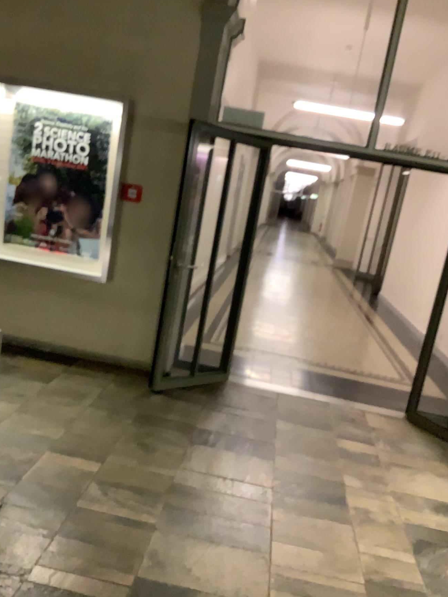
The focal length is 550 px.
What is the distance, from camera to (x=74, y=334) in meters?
4.83

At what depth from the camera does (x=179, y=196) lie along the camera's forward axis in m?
4.37

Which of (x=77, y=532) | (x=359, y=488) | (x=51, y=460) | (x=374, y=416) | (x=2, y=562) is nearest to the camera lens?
(x=2, y=562)

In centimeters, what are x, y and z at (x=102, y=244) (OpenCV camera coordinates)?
(-100, -44, 456)

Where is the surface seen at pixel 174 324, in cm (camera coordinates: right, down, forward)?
(-39, 20, 435)

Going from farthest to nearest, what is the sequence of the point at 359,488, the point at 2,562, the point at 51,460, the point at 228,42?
1. the point at 228,42
2. the point at 359,488
3. the point at 51,460
4. the point at 2,562

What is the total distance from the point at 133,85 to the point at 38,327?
2.20 meters

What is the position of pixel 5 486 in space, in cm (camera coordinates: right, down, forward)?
(-110, 95, 279)

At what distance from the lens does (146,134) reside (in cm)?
444

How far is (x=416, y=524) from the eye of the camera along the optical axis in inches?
124

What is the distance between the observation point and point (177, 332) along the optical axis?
4401 millimetres

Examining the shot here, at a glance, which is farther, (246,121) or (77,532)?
(246,121)

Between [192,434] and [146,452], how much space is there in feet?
1.47

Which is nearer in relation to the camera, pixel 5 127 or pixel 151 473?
pixel 151 473

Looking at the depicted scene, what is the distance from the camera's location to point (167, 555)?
2.53 meters

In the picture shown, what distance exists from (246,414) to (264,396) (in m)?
0.46

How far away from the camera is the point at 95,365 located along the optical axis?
4.74 metres

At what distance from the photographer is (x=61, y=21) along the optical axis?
4381mm

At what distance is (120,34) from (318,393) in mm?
3426

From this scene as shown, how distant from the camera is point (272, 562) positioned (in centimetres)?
261

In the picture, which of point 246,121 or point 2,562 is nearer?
point 2,562

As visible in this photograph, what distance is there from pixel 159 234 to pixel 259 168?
41.3 inches

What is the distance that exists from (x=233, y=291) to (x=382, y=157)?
1.68 meters
